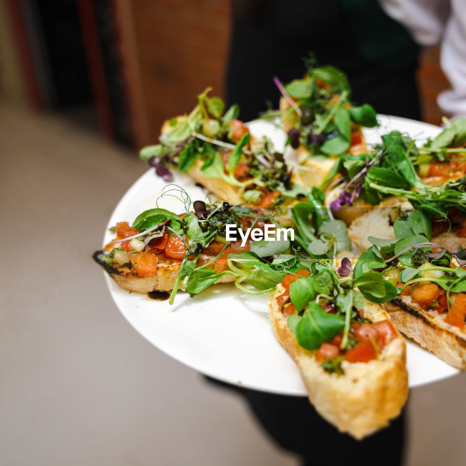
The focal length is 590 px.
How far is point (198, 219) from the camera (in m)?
0.39
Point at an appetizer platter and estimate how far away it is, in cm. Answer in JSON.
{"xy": [341, 255], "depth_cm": 40.9}
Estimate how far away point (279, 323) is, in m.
0.35
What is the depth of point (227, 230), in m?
0.38
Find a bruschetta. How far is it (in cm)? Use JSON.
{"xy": [446, 305], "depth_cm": 35.9}
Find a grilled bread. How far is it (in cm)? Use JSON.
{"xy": [358, 380], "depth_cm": 32.6}
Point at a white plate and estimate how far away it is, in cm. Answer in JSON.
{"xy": [243, 318], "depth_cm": 36.4}
